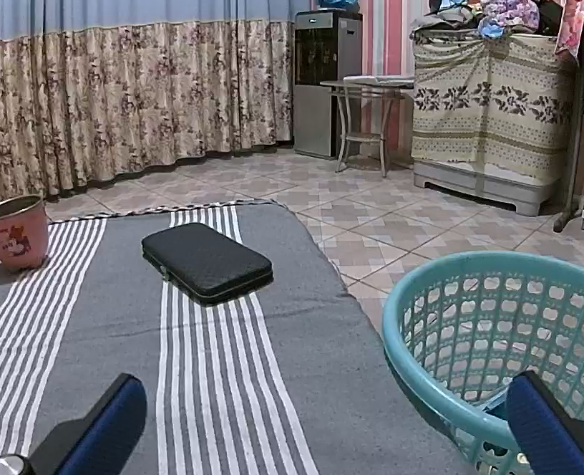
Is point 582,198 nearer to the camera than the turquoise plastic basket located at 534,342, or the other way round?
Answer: the turquoise plastic basket located at 534,342
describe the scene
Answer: A room with a tiled floor, and a grey cloth with white stripes spread out in the foreground. A black zip case and a pinkish bucket sit on the cloth, with a teal openwork basket to the right. Behind are floral curtains, a tall dark appliance, a small table and a cloth-covered piece of furniture with clothes piled on top.
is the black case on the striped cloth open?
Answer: No, it's closed.
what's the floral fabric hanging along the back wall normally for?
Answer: It's a curtain, normally used to block light and give privacy.
